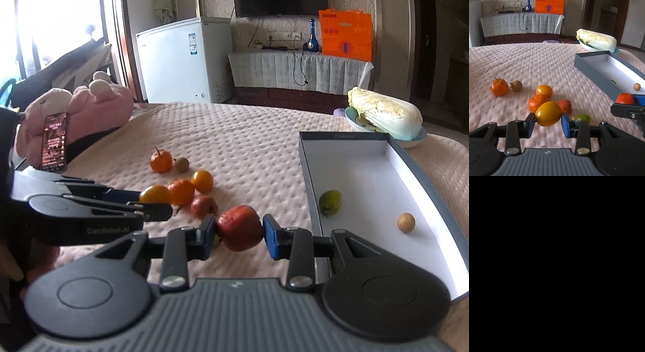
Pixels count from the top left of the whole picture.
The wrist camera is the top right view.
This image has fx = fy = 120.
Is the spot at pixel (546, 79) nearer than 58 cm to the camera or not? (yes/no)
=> yes
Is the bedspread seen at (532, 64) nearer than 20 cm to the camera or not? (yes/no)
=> no
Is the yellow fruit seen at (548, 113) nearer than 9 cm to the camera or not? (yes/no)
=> no
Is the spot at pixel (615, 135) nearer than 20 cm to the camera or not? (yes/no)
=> yes
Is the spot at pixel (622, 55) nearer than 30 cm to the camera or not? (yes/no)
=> no
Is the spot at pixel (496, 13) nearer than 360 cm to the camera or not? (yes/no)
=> yes
